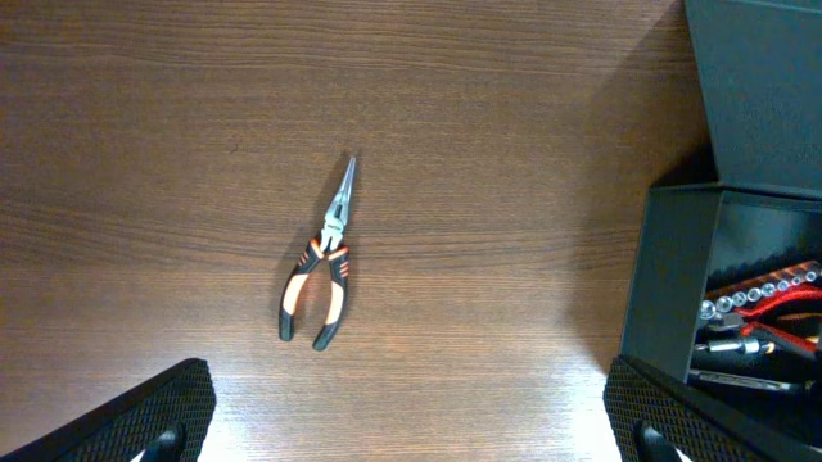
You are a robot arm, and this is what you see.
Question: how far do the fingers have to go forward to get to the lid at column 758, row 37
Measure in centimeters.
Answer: 30.3 cm.

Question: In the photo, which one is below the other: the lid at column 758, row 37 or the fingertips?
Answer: The fingertips.

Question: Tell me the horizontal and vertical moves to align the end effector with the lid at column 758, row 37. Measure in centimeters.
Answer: Right: 28.3 cm, up: 6.6 cm.

